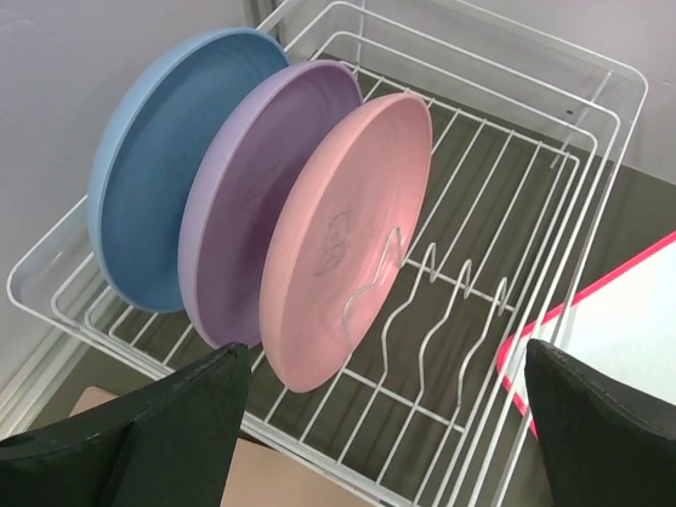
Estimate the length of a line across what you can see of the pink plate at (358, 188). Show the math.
Real span ≈ 17.0 cm
Edge pixels: (283, 381), (398, 95)
Span in pixels = √((398 - 283)² + (381 - 95)²) = 308 px
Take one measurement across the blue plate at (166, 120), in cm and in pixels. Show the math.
Real span ≈ 15.9 cm
Edge pixels: (114, 286), (226, 29)
Span in pixels = √((226 - 114)² + (286 - 29)²) = 280 px
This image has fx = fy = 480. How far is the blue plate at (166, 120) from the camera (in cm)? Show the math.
Distance = focal length × real span / span in pixels = 480 × 15.9 / 280 = 27.3 cm
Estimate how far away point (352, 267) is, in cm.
35.3
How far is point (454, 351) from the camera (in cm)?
38.9
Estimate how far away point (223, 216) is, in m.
0.24
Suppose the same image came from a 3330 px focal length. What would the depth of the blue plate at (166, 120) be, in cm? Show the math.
Distance = focal length × real span / span in pixels = 3330 × 15.9 / 280 = 189.1 cm
